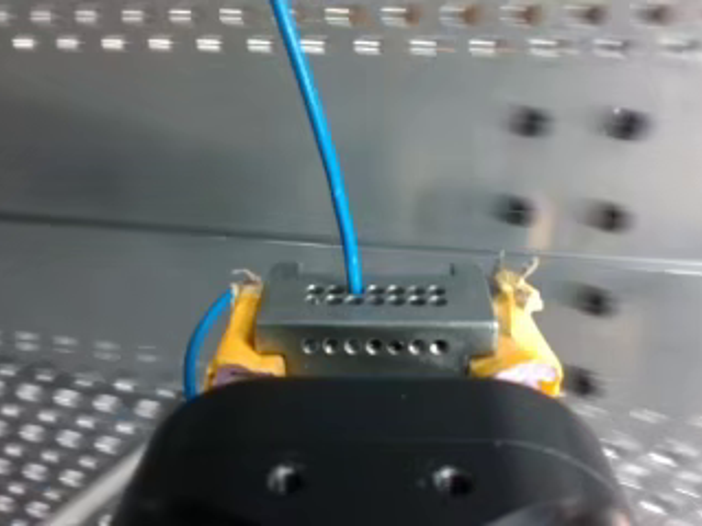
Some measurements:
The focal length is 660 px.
Input: Which of these two is further from the camera: the grey connector at pixel column 369, row 316, the perforated tabletop at pixel column 73, row 165?
Output: the perforated tabletop
Input: When you look at this photo, can you tell me which of the two, the surface at column 240, row 259 or the surface at column 44, row 439, is positioned farther away from the camera that took it?
Output: the surface at column 44, row 439
Input: What is the distance between the camera and the surface at column 47, row 264? Measure in cm. No need to be exact.
Output: 31 cm
Input: what is distance of the surface at column 60, row 220 to the camera
Measure in cm. No need to be exact.
Output: 30 cm
Input: Is the surface at column 20, row 266 further back in the scene than the surface at column 635, row 323? Yes or no?
Output: yes
Input: Can you measure the perforated tabletop at pixel column 73, row 165 to the grey connector at pixel column 369, row 316? Measure in cm. No need to be exact.
Output: 22 cm
Input: So is the surface at column 12, row 141 further from the camera than 20 cm, would you say? Yes or no?
Output: yes
Input: The surface at column 240, row 259 is how far from the surface at column 20, row 266? Measure in cm. No need to be exact.
Output: 11 cm
